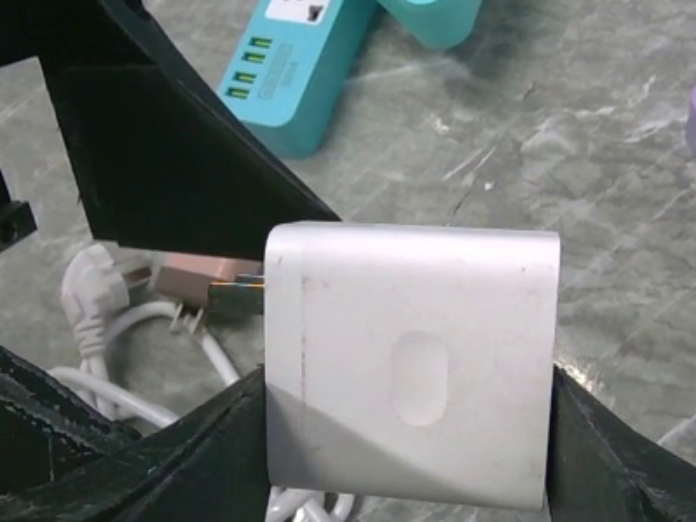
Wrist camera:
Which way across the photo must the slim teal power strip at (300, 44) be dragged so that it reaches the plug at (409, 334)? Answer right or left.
right
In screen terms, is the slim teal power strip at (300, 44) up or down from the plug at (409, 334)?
up
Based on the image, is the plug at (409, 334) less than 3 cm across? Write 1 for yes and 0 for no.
0
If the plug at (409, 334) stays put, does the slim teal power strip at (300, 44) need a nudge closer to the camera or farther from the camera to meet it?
closer
